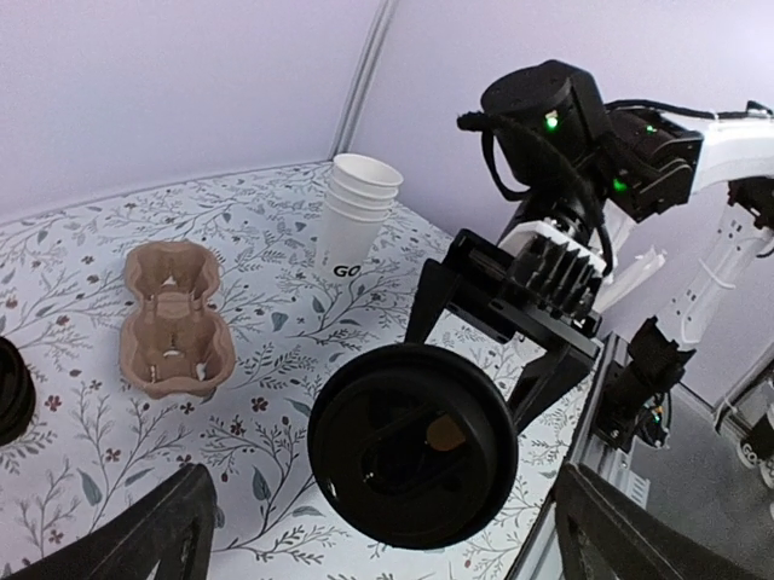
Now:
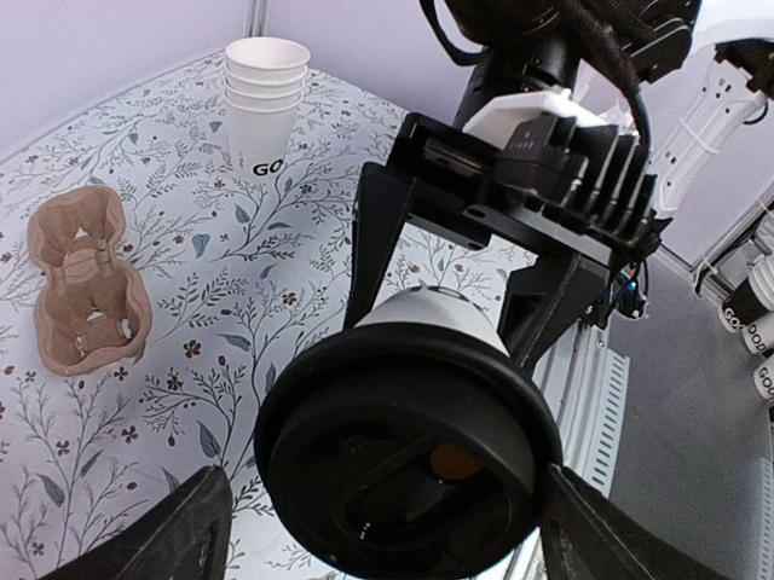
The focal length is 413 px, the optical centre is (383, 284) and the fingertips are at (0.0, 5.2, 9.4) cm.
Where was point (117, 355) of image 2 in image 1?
[194, 387]
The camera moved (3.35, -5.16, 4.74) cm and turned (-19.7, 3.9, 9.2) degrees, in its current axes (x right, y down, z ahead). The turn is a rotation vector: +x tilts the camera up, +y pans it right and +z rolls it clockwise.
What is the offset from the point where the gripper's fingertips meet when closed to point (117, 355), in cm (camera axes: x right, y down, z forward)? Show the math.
In image 1: (194, 387)
Lens distortion: significant, but it mostly cancels in the depth
With the camera's turn undone = (194, 387) rotated by (19.7, -3.9, -9.2) degrees = (174, 275)
Disparity in y = 275 - 355 = -80 px
Pixels from centre = 275 - 284 = -9 px
Depth = (focal length · move down - pixels from centre · move ahead) / disparity = (413 · (-5.16) - (-9) · 4.74) / (-80) = (-2131.08 - (-42.66)) / (-80) = -2088.42 / (-80) = 26.1 cm
Right of the camera ≈ -19.8 cm
Down from the camera ≈ 5.3 cm
Offset = (right, down, depth) - fingertips = (-19.8, 5.3, 26.1) - (0.0, 5.2, 9.4) = (-19.8, 0.1, 16.7) cm
Between the fingers? no
